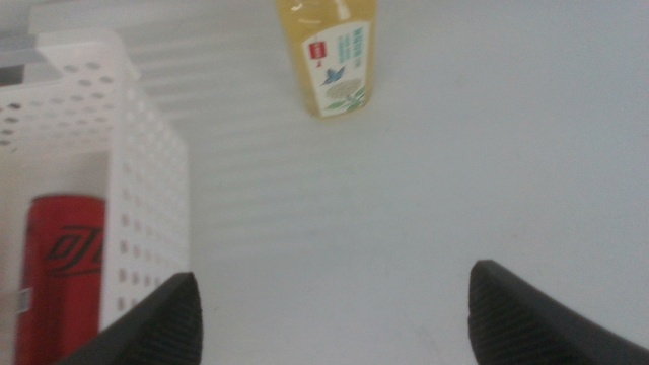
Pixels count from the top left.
What advance is still needed to bring the fingertips level with the red can @ [61, 274]? Use centimetres.

15.3 centimetres

Before grasping the red can @ [61, 274], should you move the gripper right?

no

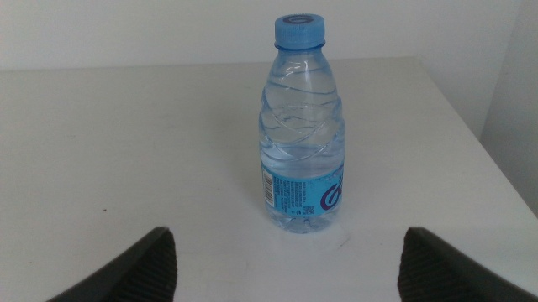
What advance is still needed to bring the fingertips level with the blue cap @ [300, 33]? Use centimetres.

13.5 centimetres

Before grasping the blue cap @ [300, 33], should you move the gripper right?

yes

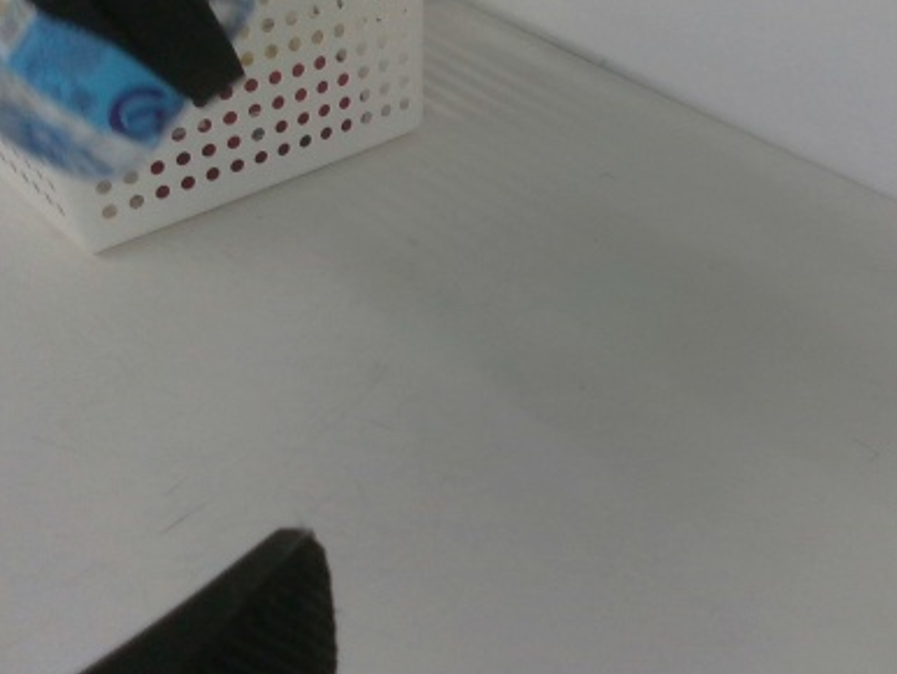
What advance is still needed to bring the fingertips level with the tilted bottle @ [80, 70]? Use centimetres.

26.1 centimetres

Before grasping the tilted bottle @ [80, 70], should you move the gripper right?

no

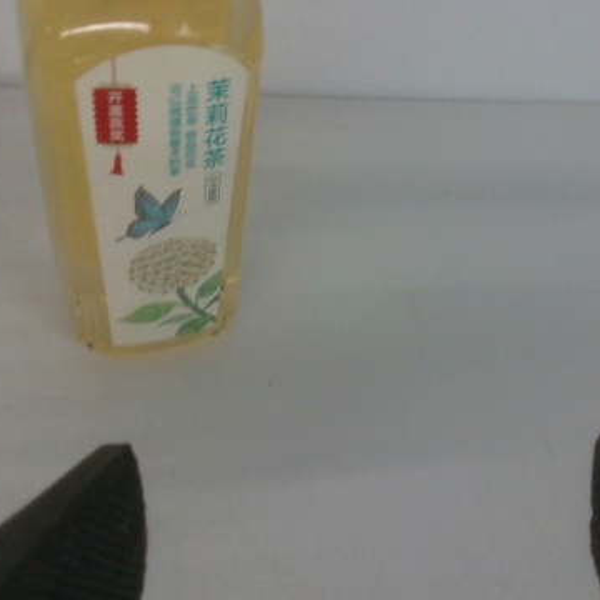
What advance is still needed to bring the fingertips level with the tea bottle @ [157, 184]? Use centimetres.

12.3 centimetres

Before grasping the tea bottle @ [157, 184], should you move the gripper right?

no

